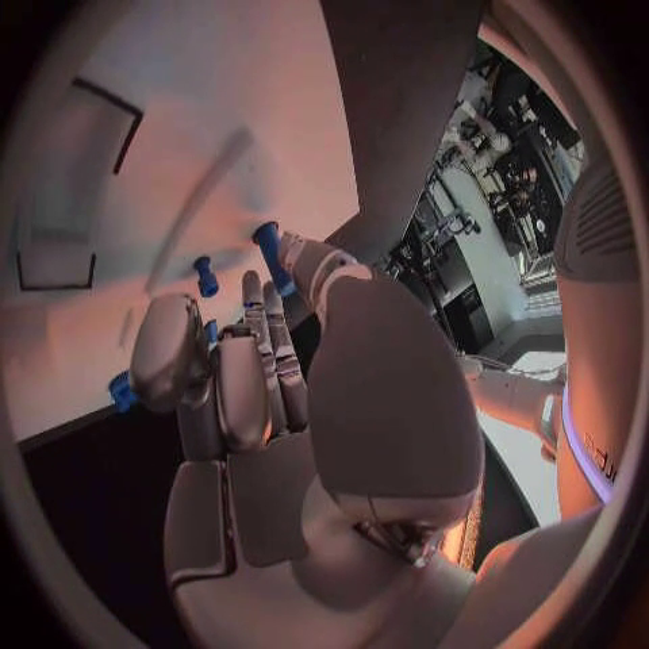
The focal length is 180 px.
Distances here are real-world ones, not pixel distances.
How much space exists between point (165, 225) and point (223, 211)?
3.4 centimetres

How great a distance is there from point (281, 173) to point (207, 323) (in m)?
0.156

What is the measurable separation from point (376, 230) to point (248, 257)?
0.259 m

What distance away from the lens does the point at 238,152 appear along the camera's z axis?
0.229ft

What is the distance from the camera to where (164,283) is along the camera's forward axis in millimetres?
96

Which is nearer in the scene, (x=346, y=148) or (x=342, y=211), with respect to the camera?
(x=346, y=148)

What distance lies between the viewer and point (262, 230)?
0.403ft

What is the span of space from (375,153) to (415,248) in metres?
0.504

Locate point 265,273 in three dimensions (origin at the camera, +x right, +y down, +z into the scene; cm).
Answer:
(-5.9, -4.4, 19.1)

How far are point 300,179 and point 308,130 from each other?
0.033 metres

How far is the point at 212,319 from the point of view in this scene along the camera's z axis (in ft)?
0.627

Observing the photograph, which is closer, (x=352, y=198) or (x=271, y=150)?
(x=271, y=150)

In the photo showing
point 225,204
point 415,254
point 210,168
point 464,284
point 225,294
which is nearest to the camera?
point 210,168

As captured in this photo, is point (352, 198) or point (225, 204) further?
point (352, 198)

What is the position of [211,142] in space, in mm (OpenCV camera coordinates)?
(-49, -66, 58)

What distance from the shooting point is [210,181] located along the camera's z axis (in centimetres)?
7.2

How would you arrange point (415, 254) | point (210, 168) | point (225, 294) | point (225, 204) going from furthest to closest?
1. point (415, 254)
2. point (225, 294)
3. point (225, 204)
4. point (210, 168)

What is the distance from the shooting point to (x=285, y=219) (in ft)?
0.461

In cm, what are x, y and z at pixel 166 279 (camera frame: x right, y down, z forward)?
(-10.3, -2.4, 9.6)

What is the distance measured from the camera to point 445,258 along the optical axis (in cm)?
121.6

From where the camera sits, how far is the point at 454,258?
1196 mm

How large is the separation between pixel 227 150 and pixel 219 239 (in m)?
0.051

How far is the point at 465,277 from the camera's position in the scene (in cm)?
119.0
